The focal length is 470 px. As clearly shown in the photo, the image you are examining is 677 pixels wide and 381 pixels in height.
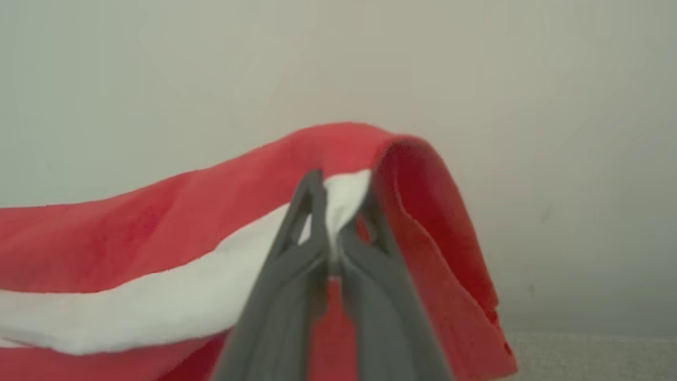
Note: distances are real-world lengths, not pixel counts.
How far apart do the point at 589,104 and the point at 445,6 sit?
117 mm

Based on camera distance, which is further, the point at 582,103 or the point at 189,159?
the point at 189,159

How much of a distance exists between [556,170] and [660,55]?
0.345 feet

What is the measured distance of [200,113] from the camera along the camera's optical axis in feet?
1.420

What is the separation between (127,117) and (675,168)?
1.555 ft

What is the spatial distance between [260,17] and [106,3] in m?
0.151

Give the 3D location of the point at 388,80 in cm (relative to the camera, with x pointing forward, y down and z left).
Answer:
(34.6, -8.2, -3.7)

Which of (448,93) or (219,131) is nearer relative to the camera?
(448,93)

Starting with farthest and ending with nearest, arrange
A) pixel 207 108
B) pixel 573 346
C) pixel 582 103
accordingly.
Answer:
pixel 207 108
pixel 582 103
pixel 573 346

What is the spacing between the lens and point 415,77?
1.105 ft

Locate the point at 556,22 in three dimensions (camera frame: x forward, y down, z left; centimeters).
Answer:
(28.0, -10.5, -13.6)

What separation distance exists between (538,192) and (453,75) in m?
0.116

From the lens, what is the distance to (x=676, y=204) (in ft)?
1.082

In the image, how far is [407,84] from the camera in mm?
342

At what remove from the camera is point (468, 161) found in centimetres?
36.7

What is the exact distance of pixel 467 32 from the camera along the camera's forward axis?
0.303m

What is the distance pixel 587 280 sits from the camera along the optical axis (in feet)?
1.307

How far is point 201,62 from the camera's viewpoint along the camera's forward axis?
0.396 meters

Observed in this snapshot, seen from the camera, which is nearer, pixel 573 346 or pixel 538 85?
pixel 573 346

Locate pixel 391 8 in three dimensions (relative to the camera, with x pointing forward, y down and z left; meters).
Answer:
(0.310, -0.125, -0.037)

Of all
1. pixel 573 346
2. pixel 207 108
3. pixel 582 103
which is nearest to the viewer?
pixel 573 346

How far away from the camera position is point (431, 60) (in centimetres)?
32.4

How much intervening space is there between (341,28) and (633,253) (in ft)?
0.936
